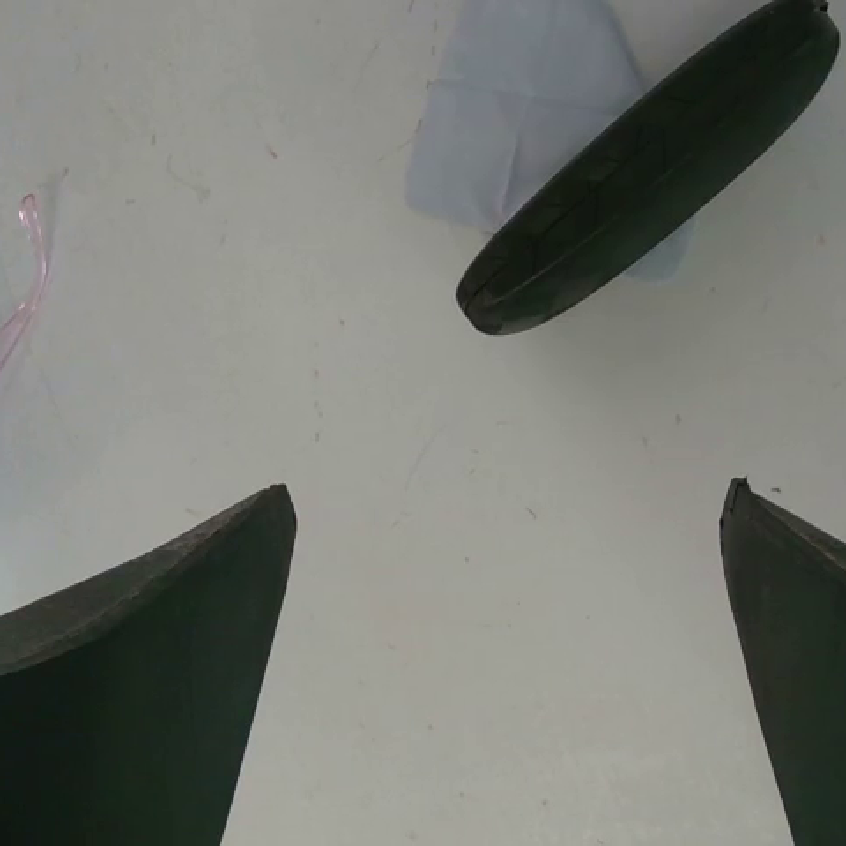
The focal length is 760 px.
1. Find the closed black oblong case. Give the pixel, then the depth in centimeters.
(649, 168), 24.7 centimetres
